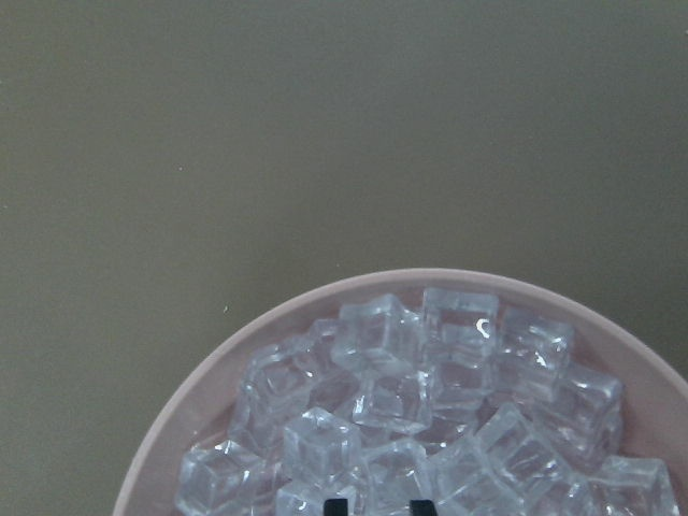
Please report the distance between the lens and point (640, 483). [inches] Return JSON. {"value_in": 6.7}
Tell me the distance from the viewpoint to point (18, 471). [inches] Return JSON. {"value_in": 10.0}
Distance from camera to point (302, 73) minus distance to point (441, 275): what is it (inches)? Return JSON. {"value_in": 4.6}
Using depth, how far is point (302, 73) from point (18, 471) (inches)? Return JSON. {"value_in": 10.0}
Verify: point (196, 271) has smaller depth from the camera than point (405, 446). Return JSON. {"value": false}
Is the gap between the camera and point (61, 55) smaller than 7 inches? Return JSON. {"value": false}
